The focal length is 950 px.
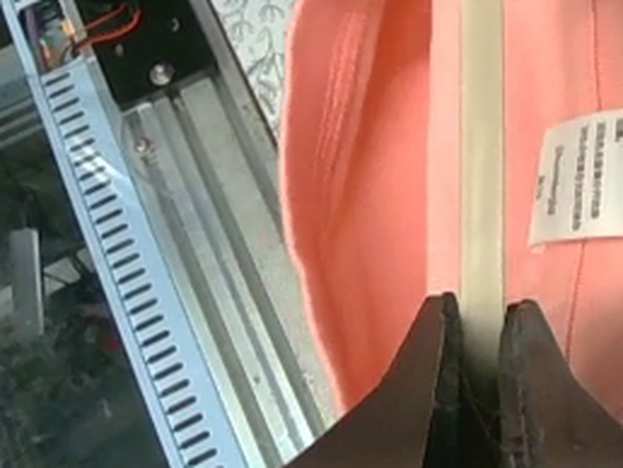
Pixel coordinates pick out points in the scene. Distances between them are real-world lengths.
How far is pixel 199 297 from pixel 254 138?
0.107 m

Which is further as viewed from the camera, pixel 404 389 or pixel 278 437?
pixel 278 437

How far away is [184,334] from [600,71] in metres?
0.455

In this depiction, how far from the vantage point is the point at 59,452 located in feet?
1.919

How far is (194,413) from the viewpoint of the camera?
1.883 ft

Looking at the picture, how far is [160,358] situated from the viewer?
0.589 m

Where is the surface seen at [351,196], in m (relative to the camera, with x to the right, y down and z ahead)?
(0.008, -0.007, 0.187)

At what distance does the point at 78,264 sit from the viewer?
632mm

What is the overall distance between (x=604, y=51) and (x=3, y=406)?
515 mm

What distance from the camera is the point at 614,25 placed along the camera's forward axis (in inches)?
6.25

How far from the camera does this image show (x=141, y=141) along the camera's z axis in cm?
63.8

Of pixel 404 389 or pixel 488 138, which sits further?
pixel 488 138

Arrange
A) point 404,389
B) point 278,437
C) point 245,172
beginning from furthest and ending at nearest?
1. point 245,172
2. point 278,437
3. point 404,389

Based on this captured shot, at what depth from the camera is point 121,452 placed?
0.577 meters

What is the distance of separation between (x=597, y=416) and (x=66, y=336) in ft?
1.782

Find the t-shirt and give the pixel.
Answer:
(370, 71)

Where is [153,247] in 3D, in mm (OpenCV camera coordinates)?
(-95, 7, 613)

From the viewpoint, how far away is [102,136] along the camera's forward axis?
645mm
